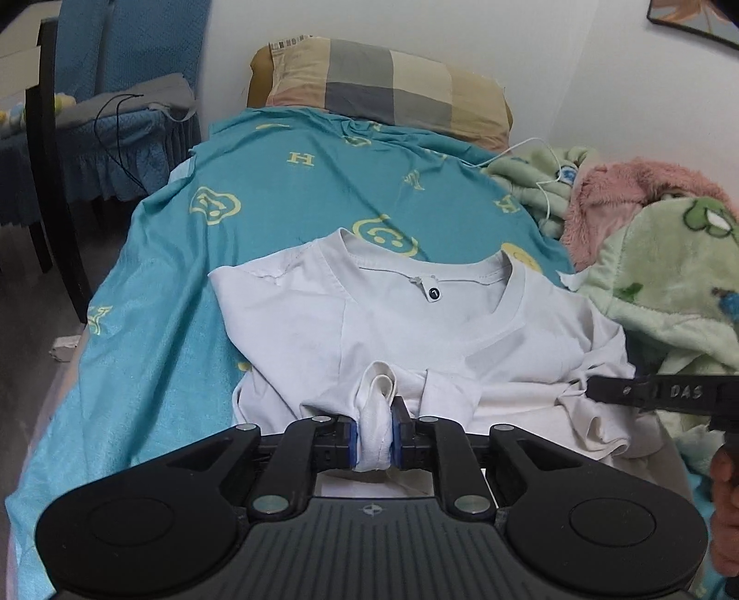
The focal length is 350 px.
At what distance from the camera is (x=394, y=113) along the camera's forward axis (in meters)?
0.717

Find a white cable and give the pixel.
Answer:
(548, 201)

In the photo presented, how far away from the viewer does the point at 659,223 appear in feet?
1.104

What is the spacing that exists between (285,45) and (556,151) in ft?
2.500

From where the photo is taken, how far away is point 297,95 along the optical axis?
67.4cm

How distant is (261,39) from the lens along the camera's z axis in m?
0.764

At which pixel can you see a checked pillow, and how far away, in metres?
(378, 87), 0.709 metres

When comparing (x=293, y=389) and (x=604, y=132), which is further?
(x=604, y=132)

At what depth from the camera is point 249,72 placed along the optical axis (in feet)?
2.742

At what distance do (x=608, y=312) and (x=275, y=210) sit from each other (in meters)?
0.410

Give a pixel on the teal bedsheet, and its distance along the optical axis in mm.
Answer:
(299, 193), 393 mm

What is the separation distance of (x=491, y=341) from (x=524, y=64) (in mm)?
1216

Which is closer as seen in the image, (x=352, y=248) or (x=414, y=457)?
(x=414, y=457)

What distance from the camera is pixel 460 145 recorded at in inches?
28.19

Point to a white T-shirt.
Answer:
(415,323)

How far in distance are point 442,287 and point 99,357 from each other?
279 millimetres

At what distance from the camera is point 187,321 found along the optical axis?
0.217 m

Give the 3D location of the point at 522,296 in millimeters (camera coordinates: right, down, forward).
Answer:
(141, -23, 306)

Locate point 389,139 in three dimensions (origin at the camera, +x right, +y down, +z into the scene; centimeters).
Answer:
(3.2, -37.6, 64.2)

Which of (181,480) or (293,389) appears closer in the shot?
(181,480)

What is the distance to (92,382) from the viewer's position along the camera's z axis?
6.15 inches
